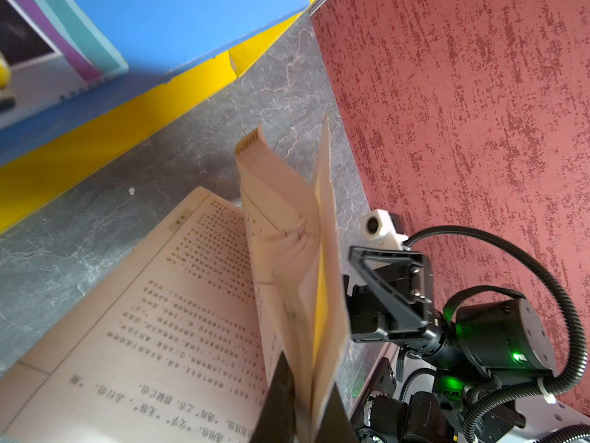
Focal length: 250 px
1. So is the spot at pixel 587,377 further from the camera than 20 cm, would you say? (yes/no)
yes
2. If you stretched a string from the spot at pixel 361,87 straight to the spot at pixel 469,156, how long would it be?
27.8 cm
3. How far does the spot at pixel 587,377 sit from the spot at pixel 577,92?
53.5 cm
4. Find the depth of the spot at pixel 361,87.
58.5 cm
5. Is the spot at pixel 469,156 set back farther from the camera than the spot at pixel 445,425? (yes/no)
yes
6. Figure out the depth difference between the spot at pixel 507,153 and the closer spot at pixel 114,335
32.4 cm
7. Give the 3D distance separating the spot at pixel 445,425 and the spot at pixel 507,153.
44.6 cm
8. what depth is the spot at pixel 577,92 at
37.8 cm
